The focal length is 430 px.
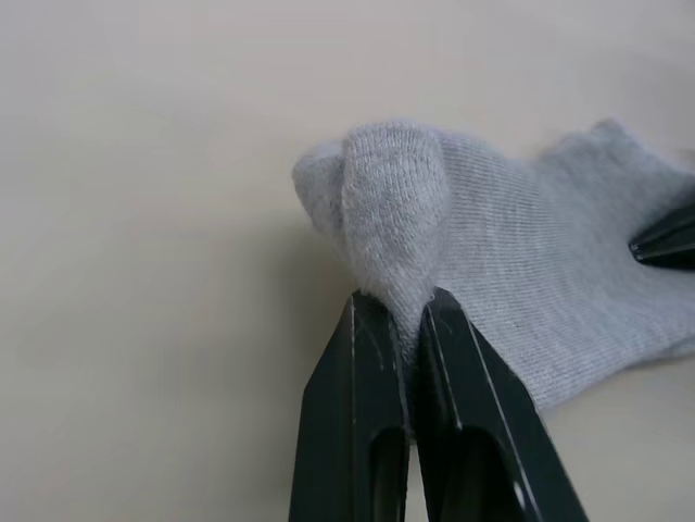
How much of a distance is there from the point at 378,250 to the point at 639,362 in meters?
0.10

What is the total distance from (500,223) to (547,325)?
0.102 ft

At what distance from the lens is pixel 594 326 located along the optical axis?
4.91 inches

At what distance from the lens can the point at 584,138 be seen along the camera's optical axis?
6.57 inches

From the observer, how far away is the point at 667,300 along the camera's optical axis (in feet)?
0.47

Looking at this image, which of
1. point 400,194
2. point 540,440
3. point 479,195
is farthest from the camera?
point 479,195

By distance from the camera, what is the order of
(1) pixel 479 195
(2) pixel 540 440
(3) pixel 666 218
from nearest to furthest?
1. (2) pixel 540 440
2. (1) pixel 479 195
3. (3) pixel 666 218

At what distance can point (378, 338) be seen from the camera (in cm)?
6.8

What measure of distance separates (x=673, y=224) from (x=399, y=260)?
0.451 ft

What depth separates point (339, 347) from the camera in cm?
6.7

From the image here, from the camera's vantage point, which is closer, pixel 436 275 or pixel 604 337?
pixel 436 275

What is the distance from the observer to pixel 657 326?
134 millimetres

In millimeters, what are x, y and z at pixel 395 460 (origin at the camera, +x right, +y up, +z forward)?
(7, -28, 59)

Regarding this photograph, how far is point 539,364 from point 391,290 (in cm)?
5.8

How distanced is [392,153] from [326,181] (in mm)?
16

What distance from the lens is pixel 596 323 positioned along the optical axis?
126 millimetres

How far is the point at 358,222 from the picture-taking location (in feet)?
0.26

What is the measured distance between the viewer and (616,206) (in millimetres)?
161

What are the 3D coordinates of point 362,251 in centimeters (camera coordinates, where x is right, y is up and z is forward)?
(0.3, 0.1, 7.9)

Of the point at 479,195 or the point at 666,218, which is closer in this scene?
the point at 479,195

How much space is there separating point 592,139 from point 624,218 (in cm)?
3.3

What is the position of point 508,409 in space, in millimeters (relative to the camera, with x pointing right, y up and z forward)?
(23, -21, 60)
